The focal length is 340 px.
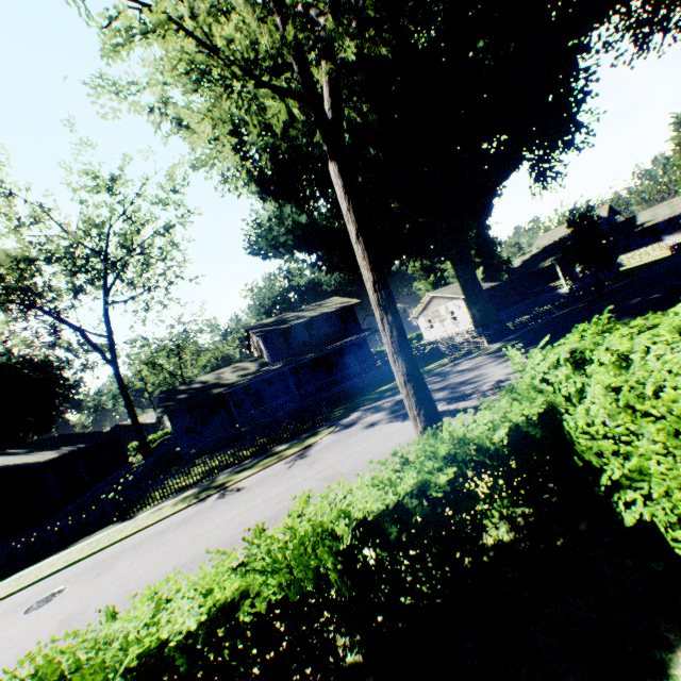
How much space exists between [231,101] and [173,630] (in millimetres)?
11241

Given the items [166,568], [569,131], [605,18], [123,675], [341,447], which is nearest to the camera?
[123,675]

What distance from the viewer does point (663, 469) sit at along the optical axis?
3.72 meters

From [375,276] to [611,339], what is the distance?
5.79 metres

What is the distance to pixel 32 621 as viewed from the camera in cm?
1003

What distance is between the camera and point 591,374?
4566mm

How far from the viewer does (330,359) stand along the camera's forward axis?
114 feet

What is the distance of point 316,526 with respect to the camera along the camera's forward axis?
13.8ft

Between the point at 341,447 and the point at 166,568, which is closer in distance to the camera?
the point at 166,568

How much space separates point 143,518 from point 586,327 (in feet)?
62.9

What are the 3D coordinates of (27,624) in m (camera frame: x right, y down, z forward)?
(-9.23, 8.35, 10.03)

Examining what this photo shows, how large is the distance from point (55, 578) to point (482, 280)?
1810 inches

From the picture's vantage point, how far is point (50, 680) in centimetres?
316

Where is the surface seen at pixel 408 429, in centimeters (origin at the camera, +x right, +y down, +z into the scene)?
(278, 366, 1403)

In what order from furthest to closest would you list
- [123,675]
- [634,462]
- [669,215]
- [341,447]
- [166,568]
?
[669,215]
[341,447]
[166,568]
[634,462]
[123,675]

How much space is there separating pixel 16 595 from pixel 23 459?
1042 centimetres

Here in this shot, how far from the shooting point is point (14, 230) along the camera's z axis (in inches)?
992

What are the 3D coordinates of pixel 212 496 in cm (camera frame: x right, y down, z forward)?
(-593, 721, 1575)

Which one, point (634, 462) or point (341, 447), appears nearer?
point (634, 462)

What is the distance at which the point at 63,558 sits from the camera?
14.9 meters

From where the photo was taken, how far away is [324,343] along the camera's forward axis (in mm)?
34906

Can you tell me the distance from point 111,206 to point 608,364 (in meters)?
36.8

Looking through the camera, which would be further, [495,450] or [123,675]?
[495,450]
